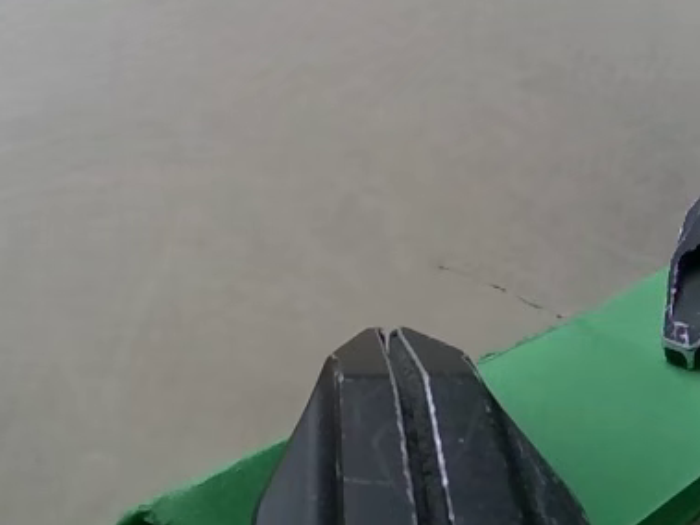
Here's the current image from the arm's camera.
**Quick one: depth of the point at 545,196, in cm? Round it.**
Approximately 16 centimetres.

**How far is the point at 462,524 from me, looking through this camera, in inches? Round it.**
The camera is 2 inches from the point at 462,524.

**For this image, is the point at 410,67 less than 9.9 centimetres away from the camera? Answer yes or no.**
No.

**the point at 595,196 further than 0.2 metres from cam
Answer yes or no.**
No.

